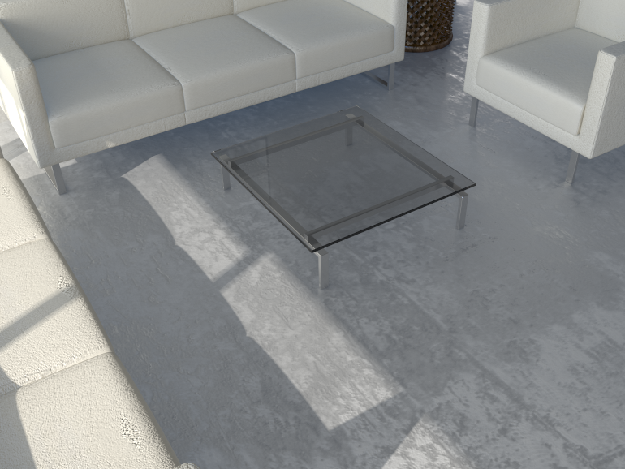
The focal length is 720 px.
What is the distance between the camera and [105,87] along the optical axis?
9.80ft

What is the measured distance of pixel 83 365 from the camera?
69.7 inches

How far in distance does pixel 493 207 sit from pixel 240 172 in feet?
3.36

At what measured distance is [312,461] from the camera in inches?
77.8

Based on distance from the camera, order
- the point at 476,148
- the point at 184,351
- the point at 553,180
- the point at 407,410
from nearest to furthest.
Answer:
the point at 407,410, the point at 184,351, the point at 553,180, the point at 476,148

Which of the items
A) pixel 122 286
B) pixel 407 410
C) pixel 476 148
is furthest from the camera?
pixel 476 148

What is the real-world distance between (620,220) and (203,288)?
1628 mm

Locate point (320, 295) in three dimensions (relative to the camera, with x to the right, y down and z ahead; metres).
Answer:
(0.03, 0.21, 2.50)

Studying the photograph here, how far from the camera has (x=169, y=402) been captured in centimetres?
214

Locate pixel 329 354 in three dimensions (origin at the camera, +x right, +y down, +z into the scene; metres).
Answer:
(0.05, 0.38, 2.29)

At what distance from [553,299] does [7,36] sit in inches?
92.3

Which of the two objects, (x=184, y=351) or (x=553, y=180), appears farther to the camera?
(x=553, y=180)

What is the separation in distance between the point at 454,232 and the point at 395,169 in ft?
1.08

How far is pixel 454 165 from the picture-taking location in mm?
3159

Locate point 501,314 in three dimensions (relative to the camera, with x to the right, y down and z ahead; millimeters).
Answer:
(629, 266, 2417)

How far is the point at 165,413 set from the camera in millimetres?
2111

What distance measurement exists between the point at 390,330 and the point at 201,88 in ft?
4.63

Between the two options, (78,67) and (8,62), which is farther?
(78,67)

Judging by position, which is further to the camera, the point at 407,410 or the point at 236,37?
the point at 236,37

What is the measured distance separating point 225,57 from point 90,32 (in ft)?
2.20

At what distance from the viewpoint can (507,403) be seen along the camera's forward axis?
2122mm

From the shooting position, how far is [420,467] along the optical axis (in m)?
1.95

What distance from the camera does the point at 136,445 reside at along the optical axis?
5.15ft
